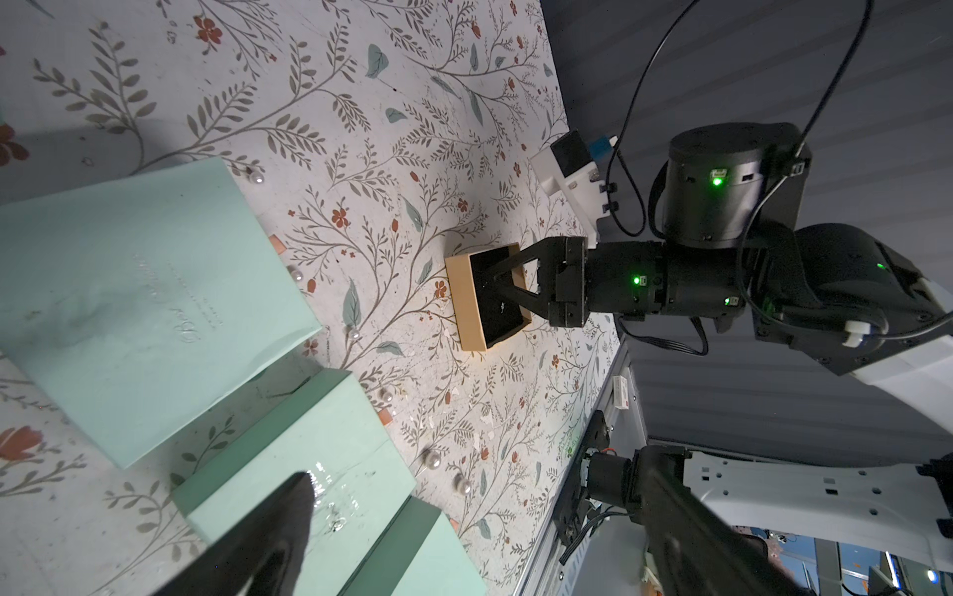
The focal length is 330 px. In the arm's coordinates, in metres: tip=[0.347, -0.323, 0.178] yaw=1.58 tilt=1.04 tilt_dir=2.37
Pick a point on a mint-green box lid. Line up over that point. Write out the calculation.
Mint-green box lid: pixel (322, 435)
Spot straight below the gripper: (293, 433)
Gap right in the image ~ 0.016 m
Gap up in the image ~ -0.003 m
Image right, in the arm's axes = (cos(yaw), sin(yaw)) = (cos(1.58), sin(1.58)) = (-0.009, 1.000)
Image up, in the arm's axes = (-sin(yaw), cos(yaw)) = (-1.000, -0.009)
Move = gap right * image right + gap up * image up = 0.016 * (-0.009, 1.000) + (-0.003) * (-1.000, -0.009) = (0.003, 0.016) m
Goal = tip + move = (0.347, -0.323) + (0.003, 0.016) = (0.350, -0.307) m
Distance to move = sqrt(0.003**2 + 0.016**2) = 0.016 m
Already lined up (within 0.02 m)? 0.016 < 0.02, so yes
